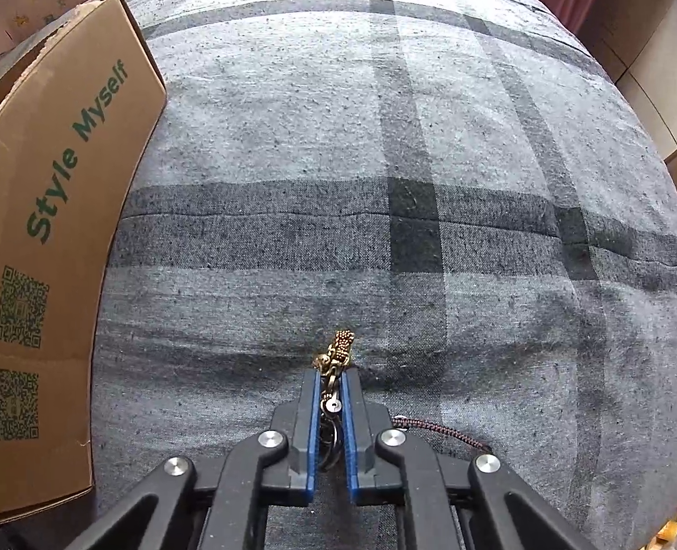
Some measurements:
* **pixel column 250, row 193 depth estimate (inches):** 6.5
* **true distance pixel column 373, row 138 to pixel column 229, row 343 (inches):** 5.6
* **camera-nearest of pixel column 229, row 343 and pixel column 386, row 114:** pixel column 229, row 343
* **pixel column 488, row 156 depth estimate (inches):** 6.8
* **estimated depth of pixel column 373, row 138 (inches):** 6.9
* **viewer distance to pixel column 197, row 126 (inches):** 7.1
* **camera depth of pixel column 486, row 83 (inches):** 8.1
